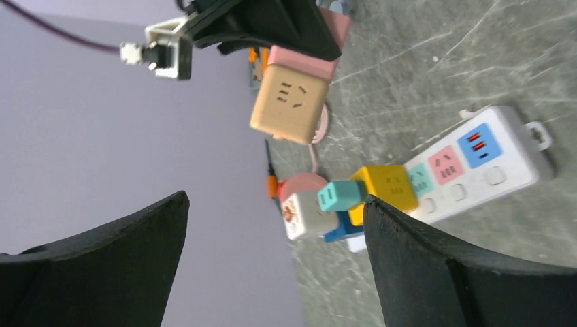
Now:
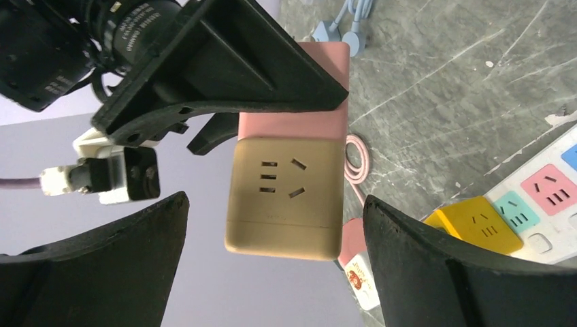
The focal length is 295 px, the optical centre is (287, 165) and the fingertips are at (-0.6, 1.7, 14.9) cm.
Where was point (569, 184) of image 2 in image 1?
[457, 162]
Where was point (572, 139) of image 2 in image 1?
[466, 129]
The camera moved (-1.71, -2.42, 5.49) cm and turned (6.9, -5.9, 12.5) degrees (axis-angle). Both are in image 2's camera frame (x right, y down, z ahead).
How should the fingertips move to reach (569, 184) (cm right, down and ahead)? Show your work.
Match in image 1: (457, 162)
Lens distortion: small
Without the rotation = (457, 162) rotated by (-6.9, 5.9, -12.5) degrees = (498, 156)
Disparity in x = 498 - 569 = -71 px
Pixels from centre = 498 - 287 = 211 px
Depth = (focal length × move right - pixels from centre × move ahead) / disparity = (295 × (-1.71) - 211 × 5.49) / (-71) = (-504.45 - 1158.39) / (-71) = -1662.84 / (-71) = 23.4 cm
Right of the camera ≈ 22.7 cm
Down from the camera ≈ 1.5 cm
From the fingertips = (right, down, depth) - fingertips = (22.7, 1.5, 23.4) - (-0.6, 1.7, 14.9) = (23.3, -0.2, 8.5) cm
Would closing now pinch that exact spot? no
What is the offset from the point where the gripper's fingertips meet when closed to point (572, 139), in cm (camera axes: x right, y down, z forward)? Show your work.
Match in image 1: (466, 129)
Lens distortion: small
Without the rotation = (466, 129) rotated by (-6.9, 5.9, -12.5) degrees = (498, 120)
Disparity in x = 498 - 572 = -74 px
Pixels from centre = 498 - 287 = 211 px
Depth = (focal length × move right - pixels from centre × move ahead) / disparity = (295 × (-1.71) - 211 × 5.49) / (-74) = (-504.45 - 1158.39) / (-74) = -1662.84 / (-74) = 22.5 cm
Right of the camera ≈ 22.0 cm
Down from the camera ≈ -1.9 cm
From the fingertips = (right, down, depth) - fingertips = (22.0, -1.9, 22.5) - (-0.6, 1.7, 14.9) = (22.6, -3.6, 7.6) cm
Would closing now pinch that exact spot? no
